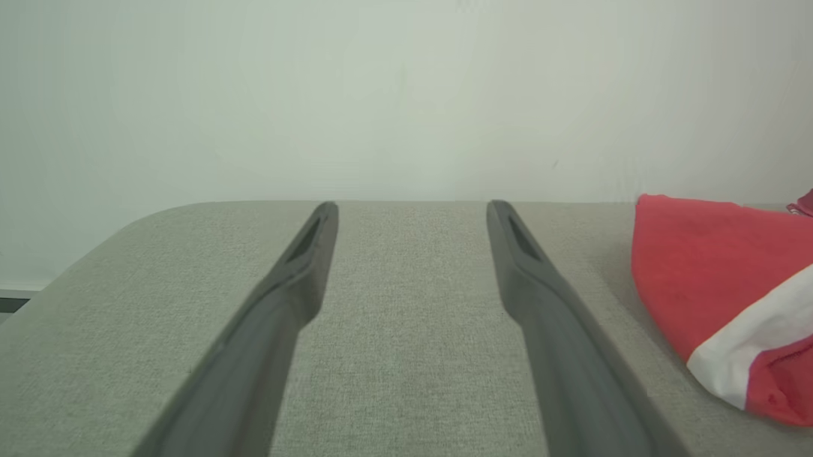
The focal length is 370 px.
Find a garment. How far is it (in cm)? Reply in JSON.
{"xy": [751, 293], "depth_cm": 22.6}
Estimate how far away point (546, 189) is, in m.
0.648
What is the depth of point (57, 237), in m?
0.655
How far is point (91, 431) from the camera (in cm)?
20.3
